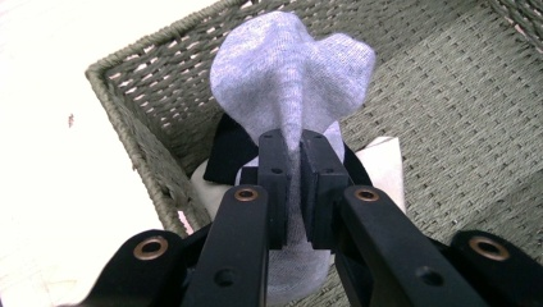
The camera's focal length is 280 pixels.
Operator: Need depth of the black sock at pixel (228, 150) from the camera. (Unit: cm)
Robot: 23.6 cm.
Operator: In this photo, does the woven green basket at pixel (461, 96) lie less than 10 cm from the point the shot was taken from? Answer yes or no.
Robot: No.
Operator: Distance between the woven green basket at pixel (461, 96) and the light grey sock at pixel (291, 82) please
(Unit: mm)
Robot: 251 mm.
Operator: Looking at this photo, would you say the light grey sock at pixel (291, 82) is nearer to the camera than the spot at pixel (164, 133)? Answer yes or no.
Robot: Yes.
